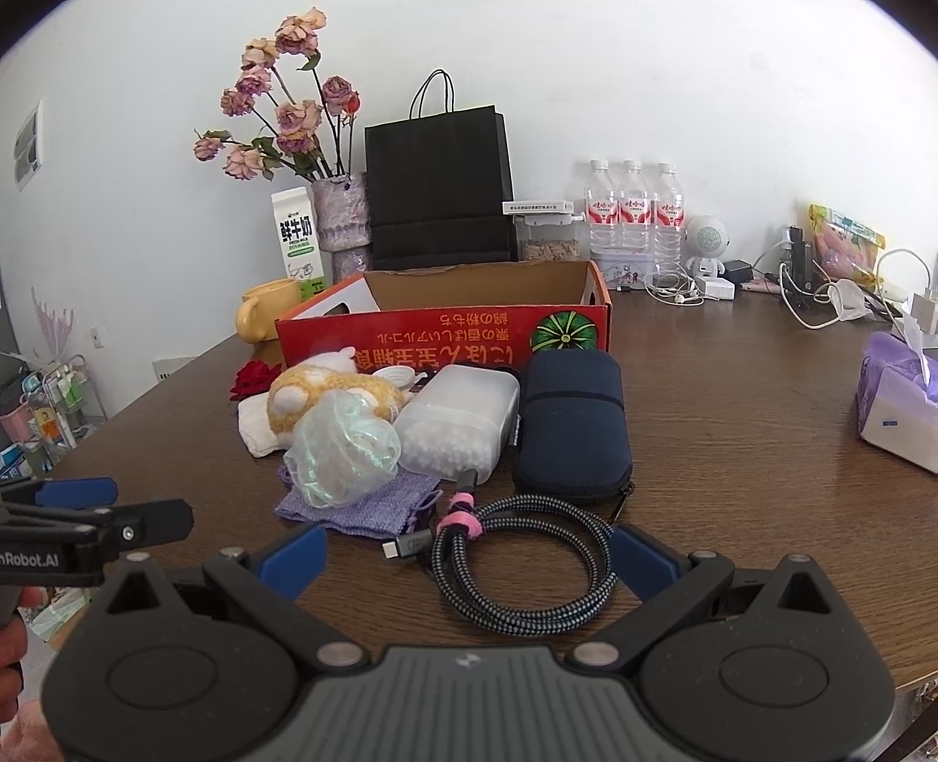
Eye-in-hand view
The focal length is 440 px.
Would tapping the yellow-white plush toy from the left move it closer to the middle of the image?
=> yes
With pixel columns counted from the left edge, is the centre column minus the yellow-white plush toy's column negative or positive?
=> positive
